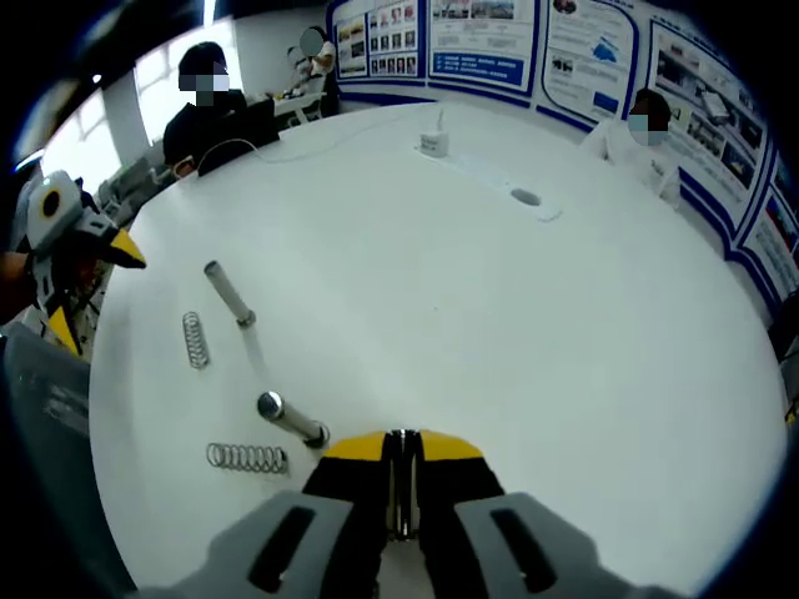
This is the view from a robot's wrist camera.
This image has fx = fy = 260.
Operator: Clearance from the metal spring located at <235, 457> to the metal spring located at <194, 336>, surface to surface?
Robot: 6.0 centimeters
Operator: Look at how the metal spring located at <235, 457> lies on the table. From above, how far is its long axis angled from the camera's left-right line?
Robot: 9 deg
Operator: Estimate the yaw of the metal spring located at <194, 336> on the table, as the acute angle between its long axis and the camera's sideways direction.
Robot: 55 deg
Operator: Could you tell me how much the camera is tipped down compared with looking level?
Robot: 51 deg
